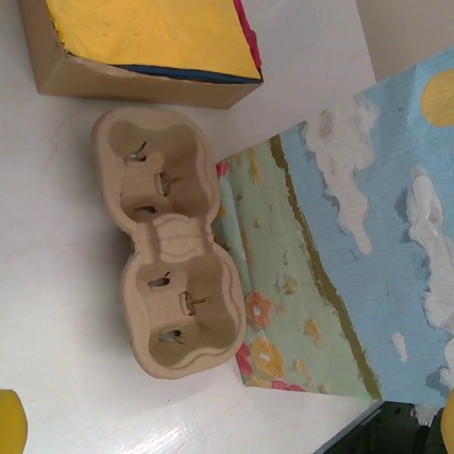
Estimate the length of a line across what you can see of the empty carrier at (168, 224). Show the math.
Actual span ≈ 20.9 cm
Edges: (146, 109), (197, 372)
Span in the image = √((197 - 146)² + (372 - 109)²) = 268 px
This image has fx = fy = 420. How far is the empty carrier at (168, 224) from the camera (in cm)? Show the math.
Depth = focal length · actual span / span in the image = 420 · 20.9 / 268 = 32.8 cm
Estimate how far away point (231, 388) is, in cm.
40.0
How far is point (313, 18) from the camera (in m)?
0.596
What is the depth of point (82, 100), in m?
0.350
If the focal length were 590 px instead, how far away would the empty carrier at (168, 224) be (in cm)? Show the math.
Depth = focal length · actual span / span in the image = 590 · 20.9 / 268 = 46.0 cm
